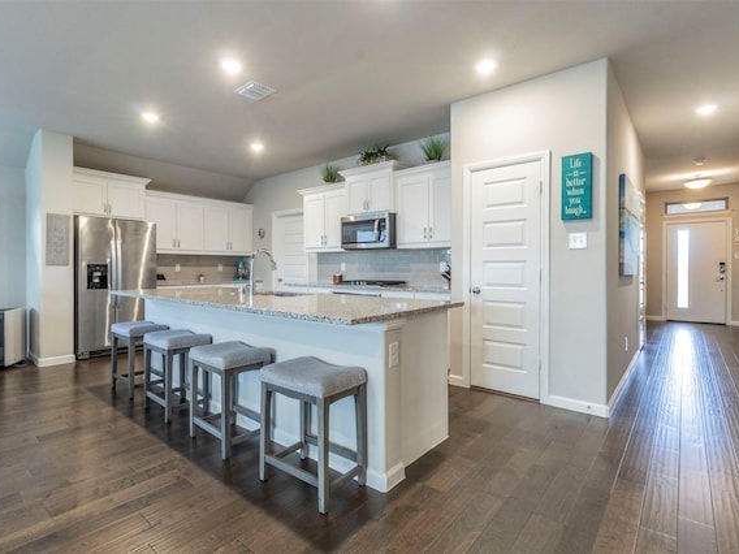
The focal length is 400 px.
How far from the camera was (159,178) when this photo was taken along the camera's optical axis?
6151 millimetres

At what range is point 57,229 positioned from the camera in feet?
15.0

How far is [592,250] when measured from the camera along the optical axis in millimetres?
3091

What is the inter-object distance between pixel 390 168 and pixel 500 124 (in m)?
1.56

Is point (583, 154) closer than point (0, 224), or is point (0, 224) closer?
point (583, 154)

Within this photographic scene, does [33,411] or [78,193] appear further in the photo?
[78,193]

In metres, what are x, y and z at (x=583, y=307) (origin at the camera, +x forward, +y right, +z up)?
(3.13, 1.62, -0.23)

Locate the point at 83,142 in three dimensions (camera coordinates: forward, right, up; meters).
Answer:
(4.85, -3.50, 1.65)

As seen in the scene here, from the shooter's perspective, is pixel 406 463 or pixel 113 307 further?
pixel 113 307

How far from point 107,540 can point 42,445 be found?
4.30ft

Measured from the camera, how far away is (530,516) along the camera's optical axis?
6.08 feet

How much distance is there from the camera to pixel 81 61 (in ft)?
9.71

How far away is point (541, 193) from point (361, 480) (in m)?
2.55

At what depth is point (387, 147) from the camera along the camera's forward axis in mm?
5134

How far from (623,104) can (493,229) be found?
1739 mm

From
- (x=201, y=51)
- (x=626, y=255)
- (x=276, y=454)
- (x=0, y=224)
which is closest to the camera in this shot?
(x=276, y=454)

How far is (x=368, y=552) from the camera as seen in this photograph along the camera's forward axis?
1.60 m

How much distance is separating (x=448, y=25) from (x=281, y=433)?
2806 millimetres

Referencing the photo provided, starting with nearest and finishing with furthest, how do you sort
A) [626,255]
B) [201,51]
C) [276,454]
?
1. [276,454]
2. [201,51]
3. [626,255]

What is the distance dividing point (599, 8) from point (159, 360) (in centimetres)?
443

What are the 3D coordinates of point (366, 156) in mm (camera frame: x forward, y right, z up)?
(5059, -47, 1505)

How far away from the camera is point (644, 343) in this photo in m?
5.93

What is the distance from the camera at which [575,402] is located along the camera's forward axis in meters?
3.18
